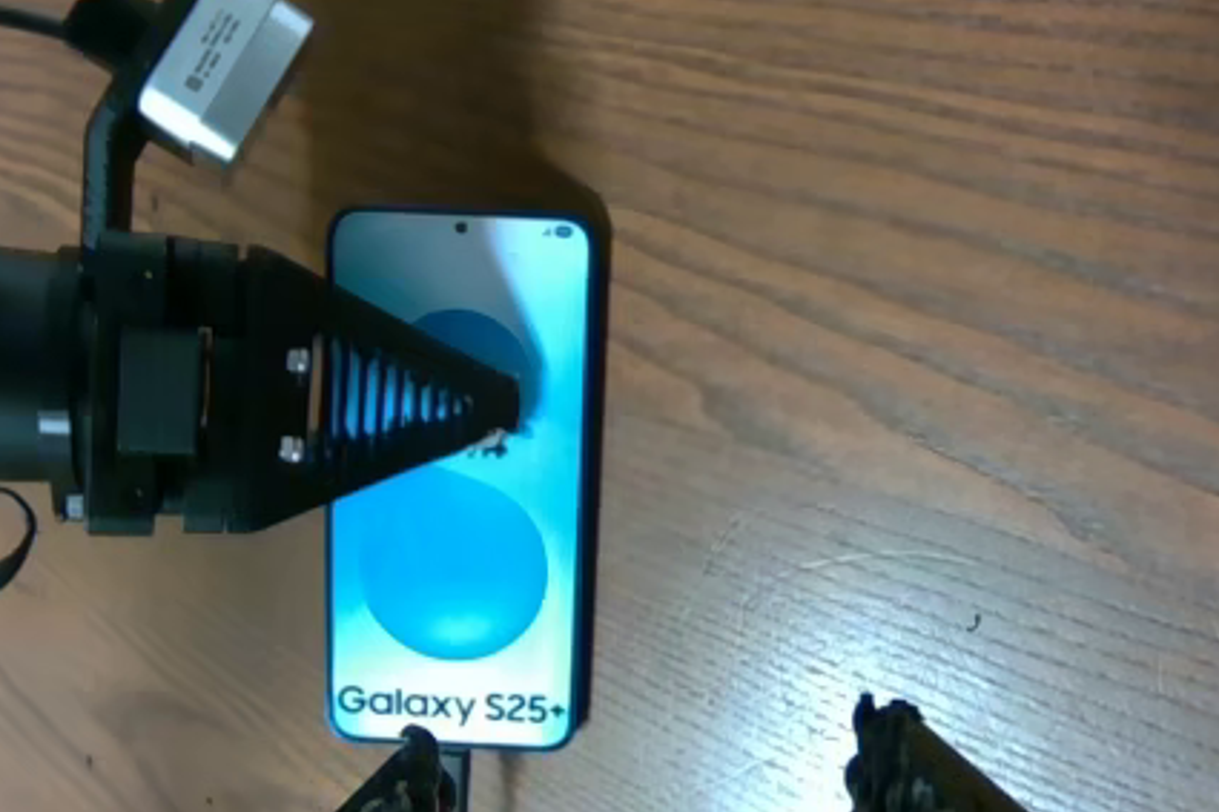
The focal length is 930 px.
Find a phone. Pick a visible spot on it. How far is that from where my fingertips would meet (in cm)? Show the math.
Where the fingertips would meet: pixel (623, 810), depth ≈ 9.5 cm
Phone: pixel (466, 535), depth ≈ 27.2 cm
Forward = object depth − fingertip depth = 27.2 − 9.5 = 17.7 cm
Right of the fingertips ≈ -4.6 cm
Down from the fingertips ≈ -1.5 cm
Total distance = √(forward² + right² + down²) = √(17.7² + (-4.6)² + (-1.5)²) = 18.3 cm
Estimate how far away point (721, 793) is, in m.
0.261
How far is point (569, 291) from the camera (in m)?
0.258
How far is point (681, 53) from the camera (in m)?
0.243
